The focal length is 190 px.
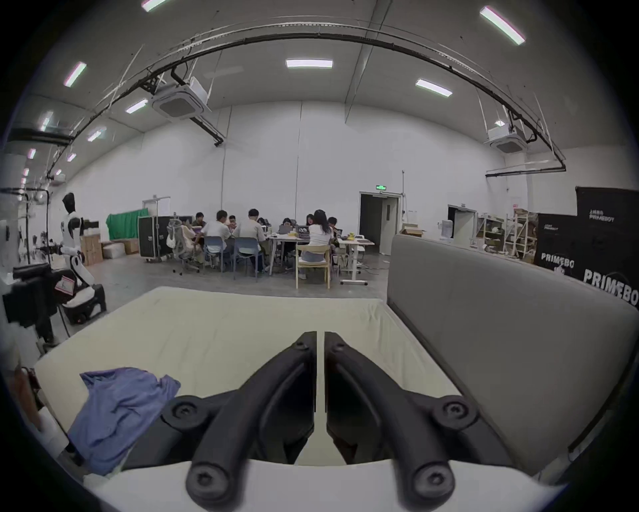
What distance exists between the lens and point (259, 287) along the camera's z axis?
2995mm

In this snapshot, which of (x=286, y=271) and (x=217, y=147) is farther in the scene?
(x=217, y=147)

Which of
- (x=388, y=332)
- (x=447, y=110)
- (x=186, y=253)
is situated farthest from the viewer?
(x=447, y=110)

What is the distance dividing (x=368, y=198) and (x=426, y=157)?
2871 millimetres

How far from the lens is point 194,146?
5.322 meters

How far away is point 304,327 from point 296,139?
20.688 feet

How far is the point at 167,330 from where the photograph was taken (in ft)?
2.489

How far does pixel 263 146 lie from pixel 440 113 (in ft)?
21.722

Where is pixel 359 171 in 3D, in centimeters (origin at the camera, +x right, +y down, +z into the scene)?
(133.8, -285.5, 585.9)

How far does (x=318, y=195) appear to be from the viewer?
5.948 m

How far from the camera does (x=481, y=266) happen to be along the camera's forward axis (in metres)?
0.478

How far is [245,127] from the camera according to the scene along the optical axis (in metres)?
5.348

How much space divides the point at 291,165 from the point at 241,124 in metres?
2.563

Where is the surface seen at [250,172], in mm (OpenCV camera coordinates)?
(-2294, -2816, 5681)

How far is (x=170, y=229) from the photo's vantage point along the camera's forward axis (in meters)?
3.012

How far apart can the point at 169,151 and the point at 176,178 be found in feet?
4.491

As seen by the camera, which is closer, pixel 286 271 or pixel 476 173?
pixel 286 271

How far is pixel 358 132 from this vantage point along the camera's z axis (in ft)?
18.317

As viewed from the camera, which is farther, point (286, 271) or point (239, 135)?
point (239, 135)

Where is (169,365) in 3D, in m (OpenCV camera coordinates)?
(-0.625, 0.452, 0.537)

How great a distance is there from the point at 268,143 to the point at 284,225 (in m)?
3.351

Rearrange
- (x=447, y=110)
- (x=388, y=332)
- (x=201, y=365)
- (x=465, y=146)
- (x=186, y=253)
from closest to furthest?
1. (x=201, y=365)
2. (x=388, y=332)
3. (x=186, y=253)
4. (x=447, y=110)
5. (x=465, y=146)

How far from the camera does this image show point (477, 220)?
635.5 cm
